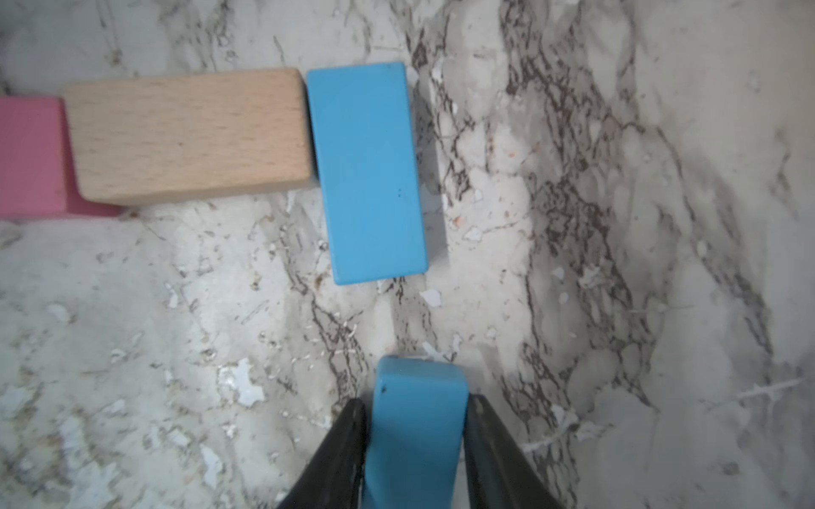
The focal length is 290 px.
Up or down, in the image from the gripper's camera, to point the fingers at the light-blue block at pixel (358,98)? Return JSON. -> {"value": "up"}
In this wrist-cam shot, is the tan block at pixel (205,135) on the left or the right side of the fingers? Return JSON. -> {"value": "left"}
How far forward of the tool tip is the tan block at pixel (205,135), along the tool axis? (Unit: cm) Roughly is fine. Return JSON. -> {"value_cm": 2}
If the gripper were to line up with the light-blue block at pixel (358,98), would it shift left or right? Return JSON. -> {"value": "left"}
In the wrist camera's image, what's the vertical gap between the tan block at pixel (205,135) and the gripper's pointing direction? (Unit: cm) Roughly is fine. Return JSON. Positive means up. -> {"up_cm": 8}
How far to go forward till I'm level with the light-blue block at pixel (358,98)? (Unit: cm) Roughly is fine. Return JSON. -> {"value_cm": 3}
